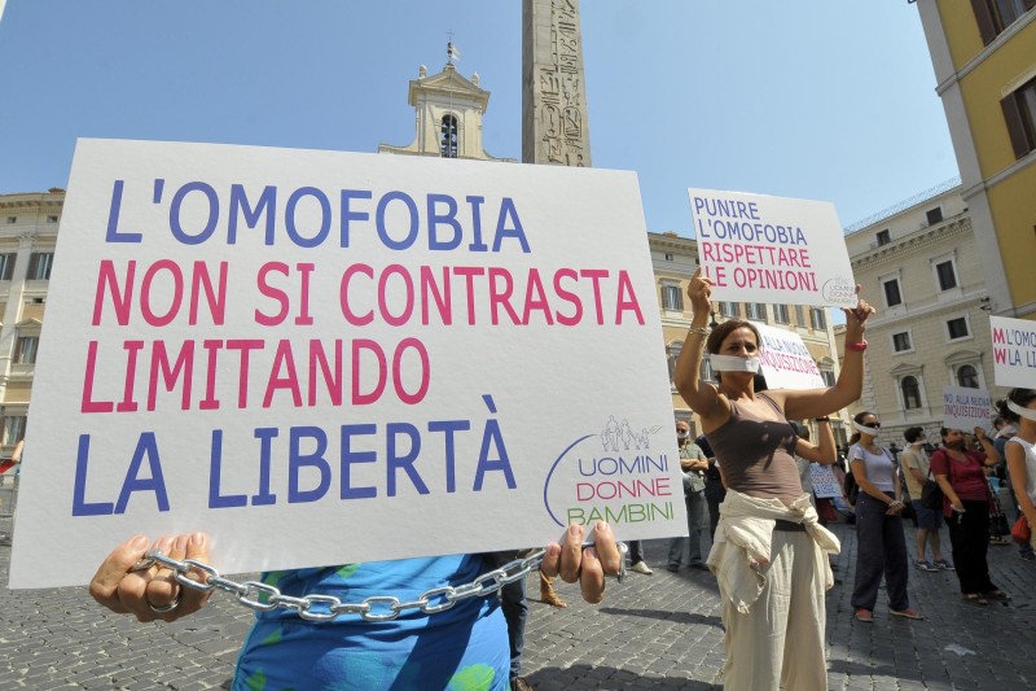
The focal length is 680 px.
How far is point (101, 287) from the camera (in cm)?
81.5
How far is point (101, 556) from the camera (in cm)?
74.0
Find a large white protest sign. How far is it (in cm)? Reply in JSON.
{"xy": [342, 358], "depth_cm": 83.6}
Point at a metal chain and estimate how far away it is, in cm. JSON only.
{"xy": [330, 602], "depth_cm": 76.1}
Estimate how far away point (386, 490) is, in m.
0.809
